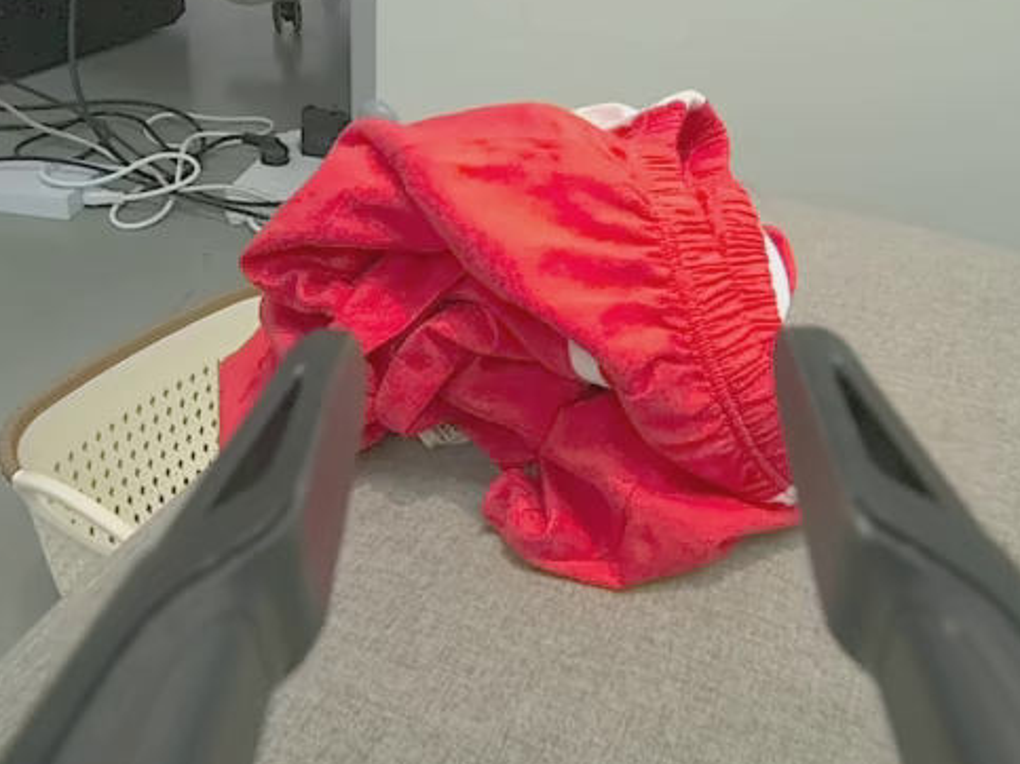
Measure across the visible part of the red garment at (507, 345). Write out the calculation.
Real size ≈ 12.8 cm
Edge pixels: (495, 107), (518, 554)
Apparent size = √((518 − 495)² + (554 − 107)²) = 448 px
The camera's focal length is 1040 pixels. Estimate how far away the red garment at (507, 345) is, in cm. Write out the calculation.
Depth = focal length × real size / apparent size = 1040 × 12.8 / 448 = 29.7 cm
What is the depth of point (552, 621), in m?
0.272
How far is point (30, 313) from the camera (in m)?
1.032
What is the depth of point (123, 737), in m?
0.063
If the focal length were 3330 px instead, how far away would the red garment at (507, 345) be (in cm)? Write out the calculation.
Depth = focal length × real size / apparent size = 3330 × 12.8 / 448 = 95.1 cm
